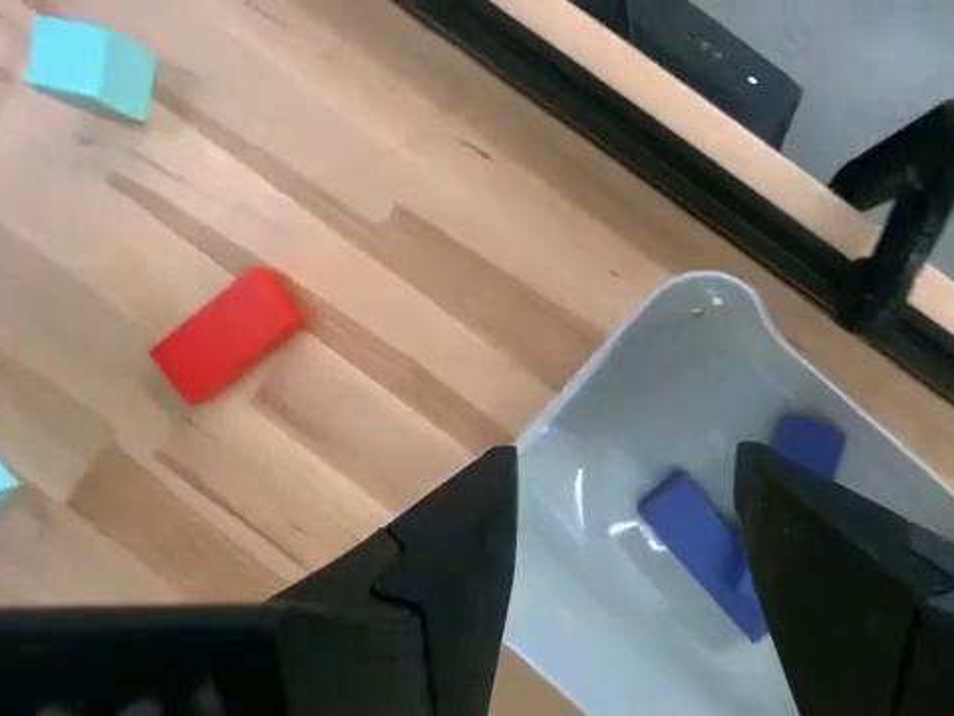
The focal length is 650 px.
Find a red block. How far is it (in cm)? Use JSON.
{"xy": [217, 345], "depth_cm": 27.9}
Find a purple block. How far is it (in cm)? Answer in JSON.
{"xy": [809, 440], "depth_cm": 27.7}
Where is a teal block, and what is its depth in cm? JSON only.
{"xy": [94, 68], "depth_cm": 26.0}
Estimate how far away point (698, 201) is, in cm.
27.2
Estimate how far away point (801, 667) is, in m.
0.08
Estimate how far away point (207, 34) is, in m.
0.29
